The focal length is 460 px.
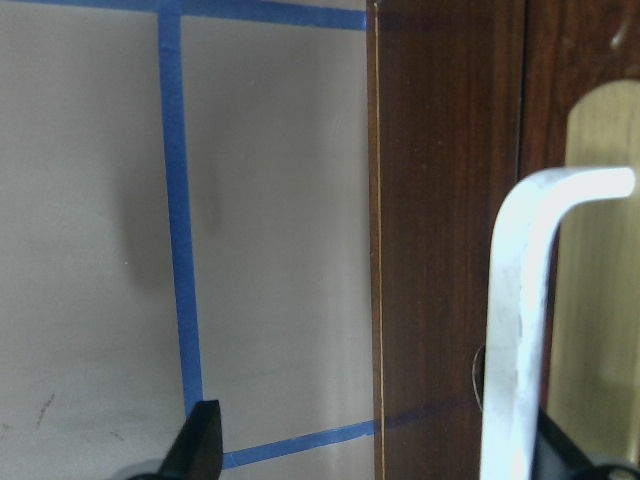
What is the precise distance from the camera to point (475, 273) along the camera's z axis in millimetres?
186

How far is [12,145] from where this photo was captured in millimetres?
200

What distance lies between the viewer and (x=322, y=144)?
9.78 inches

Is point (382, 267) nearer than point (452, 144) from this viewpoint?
No

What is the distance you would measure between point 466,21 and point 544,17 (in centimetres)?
3.8

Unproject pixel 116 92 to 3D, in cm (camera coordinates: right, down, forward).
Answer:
(-9.4, -6.8, 21.1)

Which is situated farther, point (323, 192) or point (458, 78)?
point (323, 192)

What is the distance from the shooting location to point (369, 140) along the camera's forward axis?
0.255 metres

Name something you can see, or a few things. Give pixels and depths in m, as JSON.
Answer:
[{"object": "silver handle", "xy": [520, 321], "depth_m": 0.113}]

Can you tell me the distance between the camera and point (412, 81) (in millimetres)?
210

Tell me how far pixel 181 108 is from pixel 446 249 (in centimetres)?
14.0

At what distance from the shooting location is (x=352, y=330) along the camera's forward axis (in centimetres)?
27.5

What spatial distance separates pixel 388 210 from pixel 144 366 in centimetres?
14.9

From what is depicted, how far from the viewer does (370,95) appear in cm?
24.9

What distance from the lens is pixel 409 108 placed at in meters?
0.214

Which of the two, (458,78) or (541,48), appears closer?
(541,48)

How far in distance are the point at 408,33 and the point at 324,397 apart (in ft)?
0.664

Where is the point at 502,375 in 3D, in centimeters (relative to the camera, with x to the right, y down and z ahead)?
(4.6, 3.5, 12.0)
